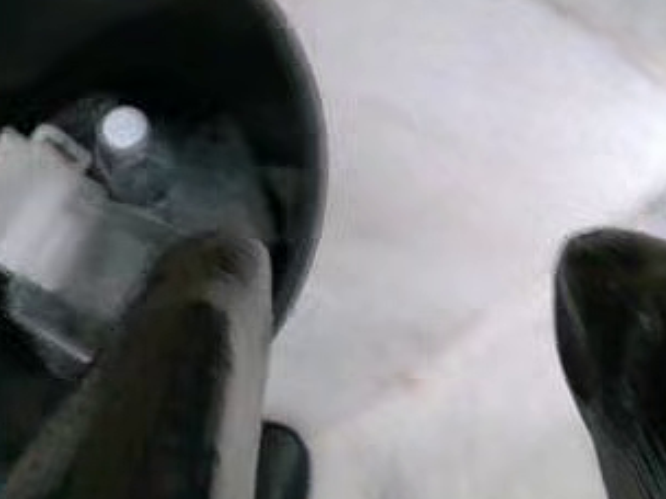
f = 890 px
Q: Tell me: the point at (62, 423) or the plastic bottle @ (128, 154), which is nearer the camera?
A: the point at (62, 423)
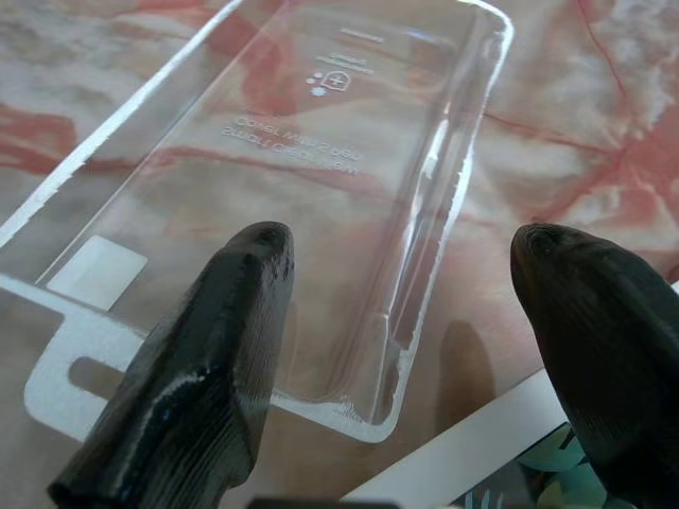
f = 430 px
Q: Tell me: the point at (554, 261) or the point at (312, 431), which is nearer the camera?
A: the point at (554, 261)
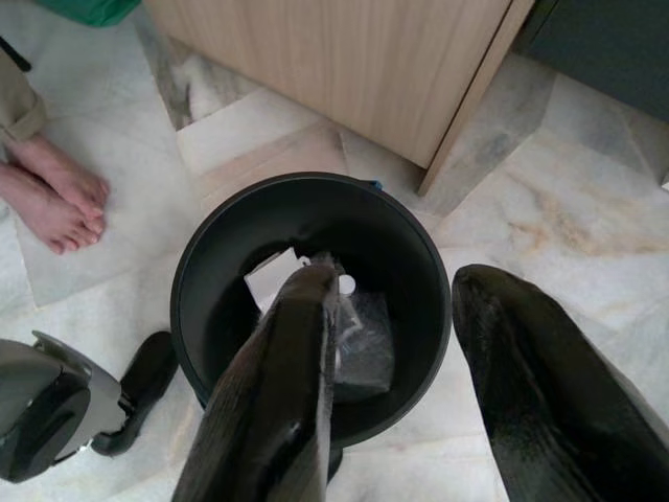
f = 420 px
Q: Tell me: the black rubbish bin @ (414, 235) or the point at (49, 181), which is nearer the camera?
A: the black rubbish bin @ (414, 235)
